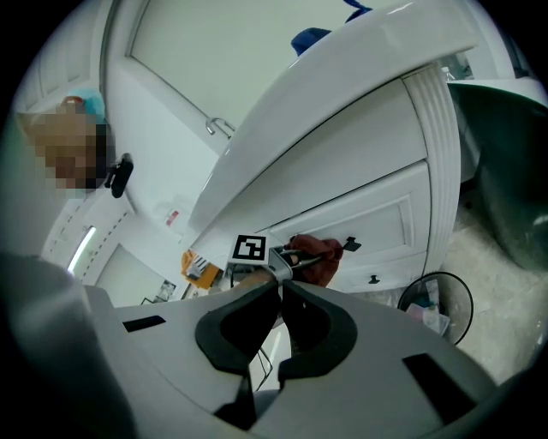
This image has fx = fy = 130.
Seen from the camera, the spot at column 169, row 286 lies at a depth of 107.0 inches.
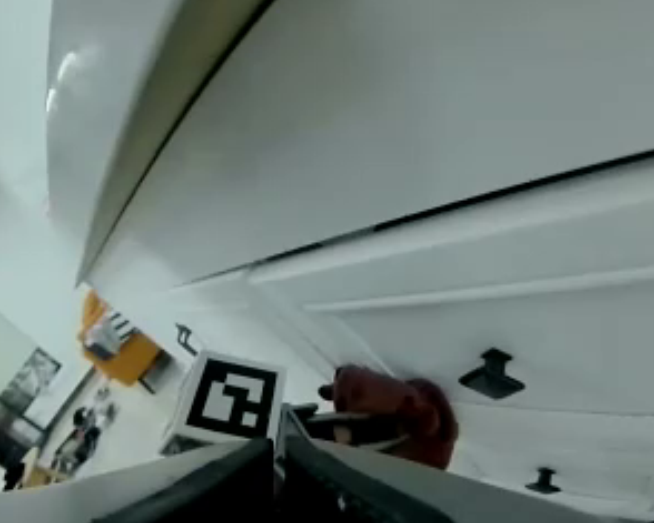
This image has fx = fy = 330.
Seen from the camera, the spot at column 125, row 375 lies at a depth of 67.1 inches.
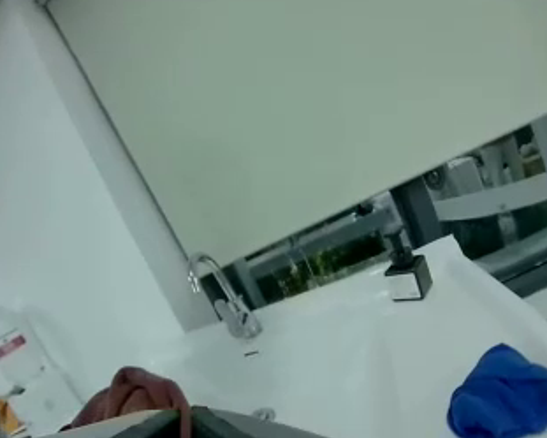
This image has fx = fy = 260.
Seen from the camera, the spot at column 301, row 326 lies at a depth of 22.9 inches.
